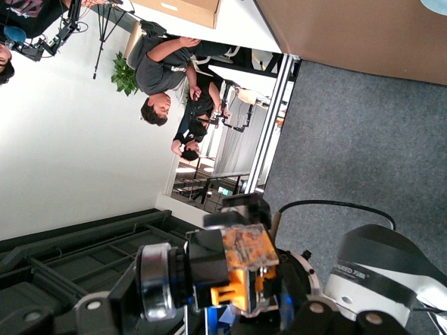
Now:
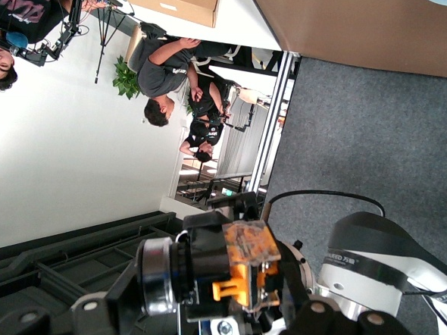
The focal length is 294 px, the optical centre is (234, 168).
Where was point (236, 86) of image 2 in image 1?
[235, 86]
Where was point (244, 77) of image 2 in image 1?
[243, 77]
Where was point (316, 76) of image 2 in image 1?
[315, 80]
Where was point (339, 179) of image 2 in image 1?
[335, 183]
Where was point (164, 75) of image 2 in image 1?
[162, 72]
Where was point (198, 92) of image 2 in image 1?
[197, 91]
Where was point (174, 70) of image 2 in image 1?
[173, 68]
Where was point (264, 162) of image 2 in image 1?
[261, 162]
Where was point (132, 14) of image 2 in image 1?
[133, 11]
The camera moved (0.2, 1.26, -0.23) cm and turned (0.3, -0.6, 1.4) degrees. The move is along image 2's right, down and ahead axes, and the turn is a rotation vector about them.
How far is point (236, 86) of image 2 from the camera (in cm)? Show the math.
Same point in image 1: (235, 86)
Lens distortion: small
Corrected for the turn = (235, 86) rotated by (-0.3, 0.6, -1.4) degrees = (236, 88)
Disparity in y = 88 − 86 = 2 px, too small to triangulate
Estimated depth ≈ 259.3 cm
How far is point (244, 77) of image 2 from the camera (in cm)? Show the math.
Same point in image 1: (243, 77)
Lens distortion: small
Corrected for the turn = (243, 77) rotated by (-0.3, 0.6, -1.4) degrees = (244, 78)
Disparity in y = 78 − 77 = 1 px, too small to triangulate
Estimated depth ≈ 219.1 cm
